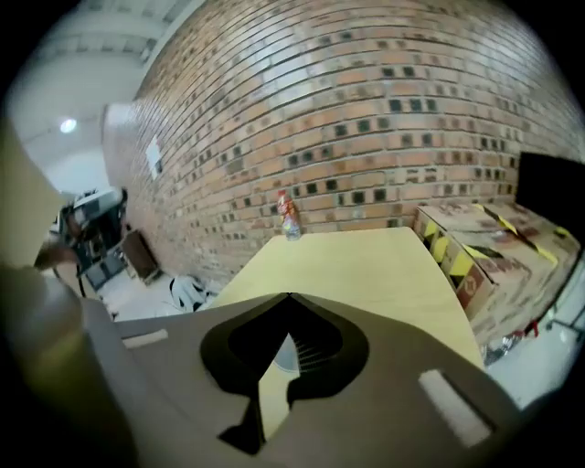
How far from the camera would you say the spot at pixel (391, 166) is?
37.5 cm
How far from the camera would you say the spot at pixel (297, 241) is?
55.8 cm
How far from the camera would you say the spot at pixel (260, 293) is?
33.6 cm
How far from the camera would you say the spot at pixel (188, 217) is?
88.5 cm
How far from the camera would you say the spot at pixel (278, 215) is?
61.3 cm
